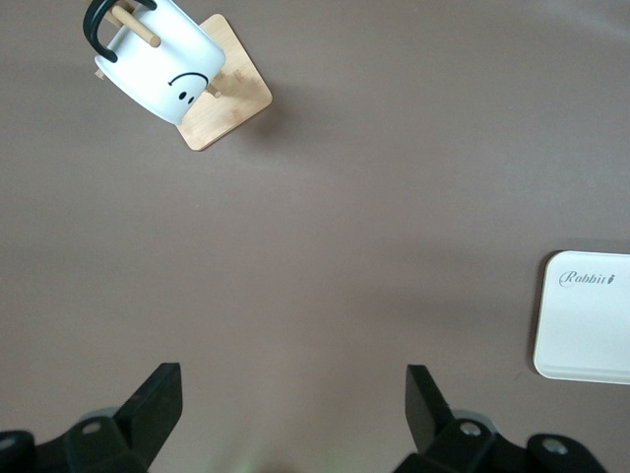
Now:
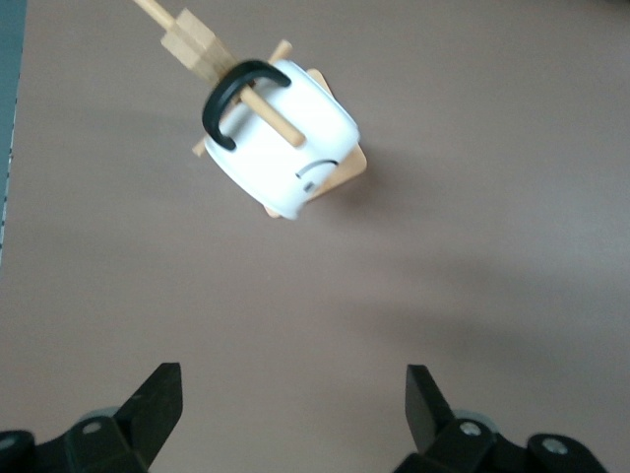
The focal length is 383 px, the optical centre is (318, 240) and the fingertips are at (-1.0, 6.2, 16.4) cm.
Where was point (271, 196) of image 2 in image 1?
[155, 100]
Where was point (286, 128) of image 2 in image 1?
[145, 32]
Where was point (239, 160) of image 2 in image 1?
[124, 70]
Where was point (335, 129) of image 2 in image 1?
[197, 43]
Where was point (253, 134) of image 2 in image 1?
[131, 48]
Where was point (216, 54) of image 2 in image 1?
out of view
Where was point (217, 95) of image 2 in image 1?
[91, 11]
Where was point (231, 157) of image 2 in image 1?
[117, 68]
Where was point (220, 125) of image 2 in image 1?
[100, 40]
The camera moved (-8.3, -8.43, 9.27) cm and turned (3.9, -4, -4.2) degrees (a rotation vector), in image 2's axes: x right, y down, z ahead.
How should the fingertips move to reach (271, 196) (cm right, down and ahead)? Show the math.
Match in image 1: (155, 100)
Lens distortion: small
With the camera's turn undone = (155, 100) rotated by (-3.9, 4, 4.2) degrees = (198, 122)
Parallax in y = 122 - 196 = -74 px
Pixels from centre = 122 - 240 = -118 px
Depth = (focal length × move down - pixels from centre × move ahead) / parallax = (383 × (-8.43) - (-118) × 9.27) / (-74) = (-3228.69 - (-1093.86)) / (-74) = -2134.83 / (-74) = 28.8 cm
Right of the camera = (x - centre x) × depth / focal length = (271 - 318) × 28.8 / 383 = -3.5 cm
Down from the camera = (y - centre y) × depth / focal length = (196 - 240) × 28.8 / 383 = -3.3 cm
Offset = (right, down, depth) - fingertips = (-3.5, -3.3, 28.8) - (-1.0, 6.2, 16.4) = (-2.5, -9.5, 12.4) cm
Would closing now pinch that exact spot? no
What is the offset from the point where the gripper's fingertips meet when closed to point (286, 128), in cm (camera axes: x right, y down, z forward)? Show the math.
Match in image 1: (145, 32)
Lens distortion: small
With the camera's turn undone = (145, 32) rotated by (-3.9, 4, 4.2) degrees = (195, 59)
Parallax in x = 195 - 286 = -91 px
Pixels from centre = 195 - 318 = -123 px
Depth = (focal length × move right - pixels from centre × move ahead) / parallax = (383 × (-8.3) - (-123) × 9.27) / (-91) = (-3178.9 - (-1140.21)) / (-91) = -2038.69 / (-91) = 22.4 cm
Right of the camera = (x - centre x) × depth / focal length = (286 - 318) × 22.4 / 383 = -1.9 cm
Down from the camera = (y - centre y) × depth / focal length = (128 - 240) × 22.4 / 383 = -6.6 cm
Offset = (right, down, depth) - fingertips = (-1.9, -6.6, 22.4) - (-1.0, 6.2, 16.4) = (-0.9, -12.8, 6.0) cm
Would closing now pinch that exact spot? no
